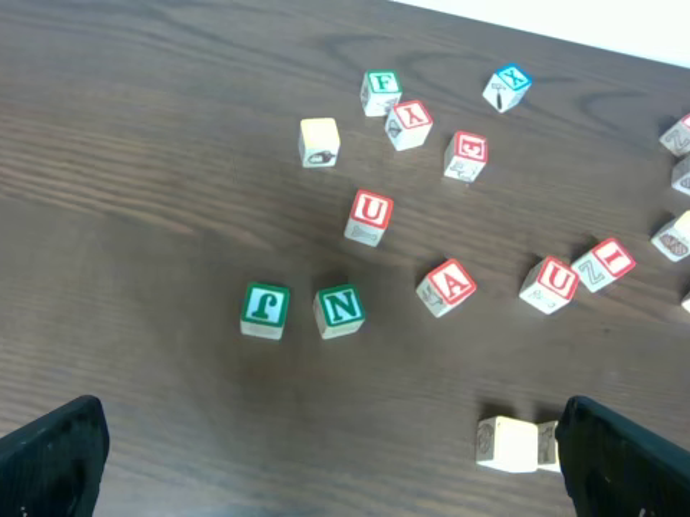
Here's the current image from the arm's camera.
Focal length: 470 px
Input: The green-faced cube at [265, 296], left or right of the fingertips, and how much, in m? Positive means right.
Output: -0.045
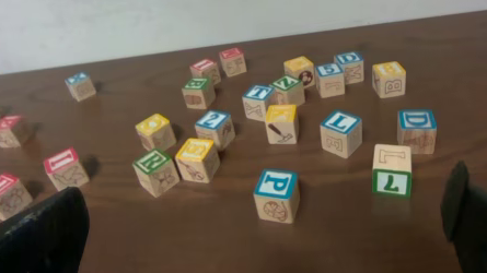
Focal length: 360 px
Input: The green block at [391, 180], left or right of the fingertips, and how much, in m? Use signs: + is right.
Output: 0.104
